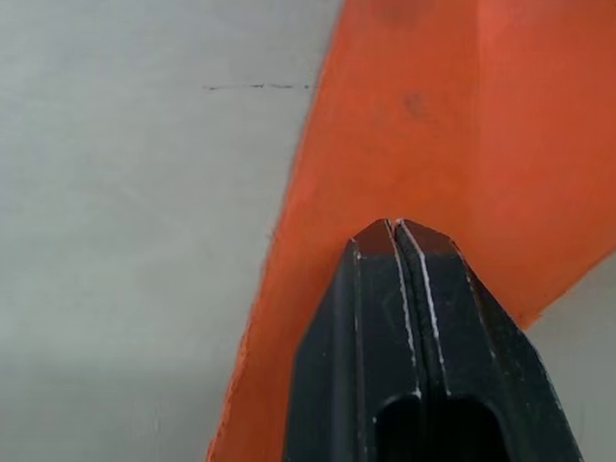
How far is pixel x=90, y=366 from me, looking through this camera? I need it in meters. 0.097 m.
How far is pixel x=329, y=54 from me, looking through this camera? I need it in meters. 0.140 m.
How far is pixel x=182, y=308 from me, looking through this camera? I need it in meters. 0.103 m.
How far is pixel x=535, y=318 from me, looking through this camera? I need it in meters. 0.096 m.
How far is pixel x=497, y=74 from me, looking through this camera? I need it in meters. 0.128 m.
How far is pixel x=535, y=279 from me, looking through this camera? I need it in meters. 0.099 m.
